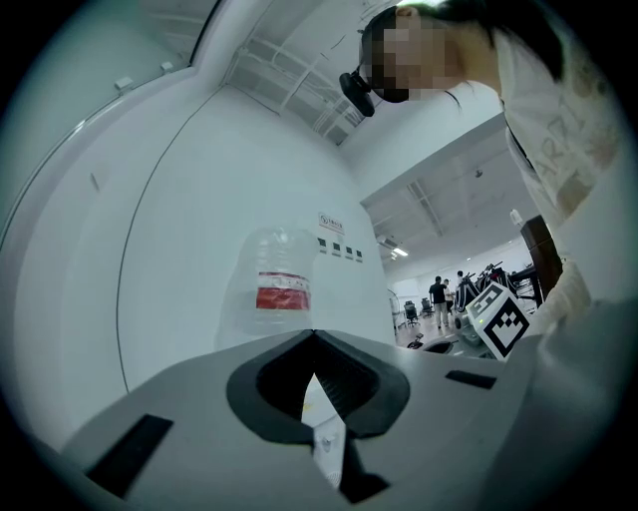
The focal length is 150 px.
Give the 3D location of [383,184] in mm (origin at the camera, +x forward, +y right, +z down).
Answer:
(1488, 722, -783)

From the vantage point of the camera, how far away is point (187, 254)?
46.8 centimetres

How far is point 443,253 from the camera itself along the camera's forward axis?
16.363 ft

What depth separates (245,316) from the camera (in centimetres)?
38.2

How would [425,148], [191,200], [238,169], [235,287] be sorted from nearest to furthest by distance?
[235,287] → [191,200] → [238,169] → [425,148]

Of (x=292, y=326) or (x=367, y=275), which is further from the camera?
(x=367, y=275)

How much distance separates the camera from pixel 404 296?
19.727ft

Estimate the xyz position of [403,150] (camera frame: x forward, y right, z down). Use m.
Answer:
(1.297, 0.921, -1.133)

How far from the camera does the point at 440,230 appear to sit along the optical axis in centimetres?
485.1

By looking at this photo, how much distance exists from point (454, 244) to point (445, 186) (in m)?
2.889

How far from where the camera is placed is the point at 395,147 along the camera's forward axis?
138.7 centimetres

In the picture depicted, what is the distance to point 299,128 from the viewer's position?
1.550 m

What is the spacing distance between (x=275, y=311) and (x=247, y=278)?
133 millimetres

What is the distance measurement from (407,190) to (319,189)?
122.38 inches

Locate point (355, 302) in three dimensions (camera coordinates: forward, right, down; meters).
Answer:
(1.012, 0.264, 0.336)

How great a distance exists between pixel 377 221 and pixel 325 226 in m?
3.833

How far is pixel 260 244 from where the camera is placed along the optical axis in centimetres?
45.6

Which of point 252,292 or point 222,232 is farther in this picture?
point 222,232

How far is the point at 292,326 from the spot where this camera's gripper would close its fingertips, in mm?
319

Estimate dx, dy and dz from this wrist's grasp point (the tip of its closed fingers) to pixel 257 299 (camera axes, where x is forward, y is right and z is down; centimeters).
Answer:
(27.1, -17.0, 6.8)

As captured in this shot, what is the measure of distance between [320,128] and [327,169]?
0.984m

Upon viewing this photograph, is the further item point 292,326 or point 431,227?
point 431,227

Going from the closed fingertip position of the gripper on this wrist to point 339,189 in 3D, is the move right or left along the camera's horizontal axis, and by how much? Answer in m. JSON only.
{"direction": "right", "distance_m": 0.225}

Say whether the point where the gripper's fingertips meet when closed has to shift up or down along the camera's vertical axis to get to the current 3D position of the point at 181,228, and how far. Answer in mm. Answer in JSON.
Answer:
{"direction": "up", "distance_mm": 162}

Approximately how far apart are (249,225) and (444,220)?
20.353ft

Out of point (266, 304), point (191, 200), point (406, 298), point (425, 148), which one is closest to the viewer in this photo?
point (266, 304)

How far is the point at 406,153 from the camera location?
1263 millimetres
